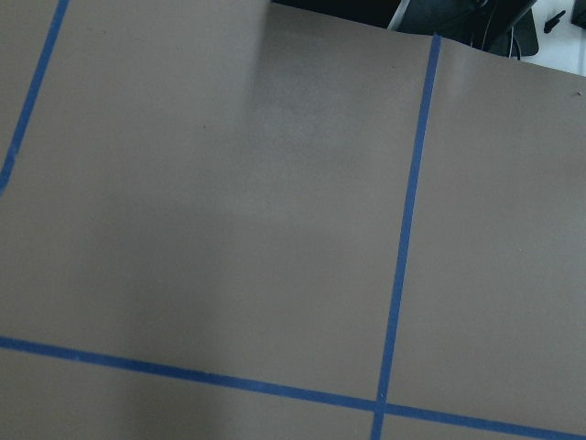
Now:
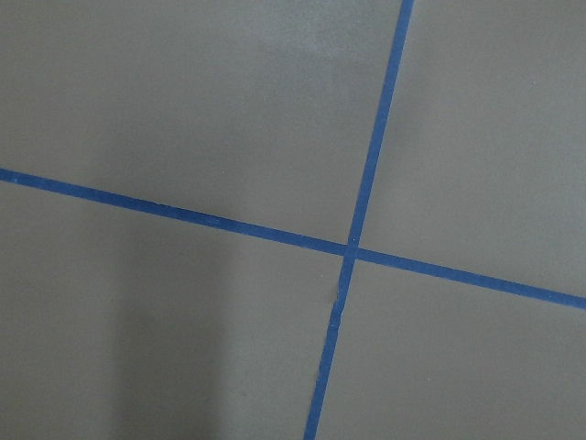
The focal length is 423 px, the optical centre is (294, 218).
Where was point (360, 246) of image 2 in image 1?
[387, 401]
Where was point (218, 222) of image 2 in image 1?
[261, 387]
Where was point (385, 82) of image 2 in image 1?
[398, 255]
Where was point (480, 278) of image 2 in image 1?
[493, 424]
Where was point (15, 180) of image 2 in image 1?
[76, 358]
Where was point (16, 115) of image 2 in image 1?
[80, 298]
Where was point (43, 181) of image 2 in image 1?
[103, 358]
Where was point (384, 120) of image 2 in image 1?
[399, 287]
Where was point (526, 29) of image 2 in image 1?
[507, 206]
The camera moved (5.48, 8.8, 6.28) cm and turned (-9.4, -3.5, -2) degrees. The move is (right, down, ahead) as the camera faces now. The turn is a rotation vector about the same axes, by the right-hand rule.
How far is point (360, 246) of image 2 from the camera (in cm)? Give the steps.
Same point in image 1: (387, 401)
Lens distortion: small
Without the rotation = (387, 401) rotated by (9.4, 3.5, 2) degrees = (404, 329)
Disparity in y = 329 - 246 = 83 px
Pixels from centre = 329 - 218 = 111 px
Depth = (focal length * move down - pixels from centre * move ahead) / disparity = (423 * 8.8 - 111 * 6.28) / 83 = (3722.4 - 697.08) / 83 = 3025.32 / 83 = 36.4 cm
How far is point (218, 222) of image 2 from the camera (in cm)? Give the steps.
Same point in image 1: (261, 387)
Lens distortion: small
Without the rotation = (261, 387) rotated by (9.4, 3.5, 2) degrees = (284, 310)
Disparity in y = 310 - 222 = 88 px
Pixels from centre = 310 - 218 = 92 px
Depth = (focal length * move down - pixels from centre * move ahead) / disparity = (423 * 8.8 - 92 * 6.28) / 88 = (3722.4 - 577.76) / 88 = 3144.64 / 88 = 35.7 cm
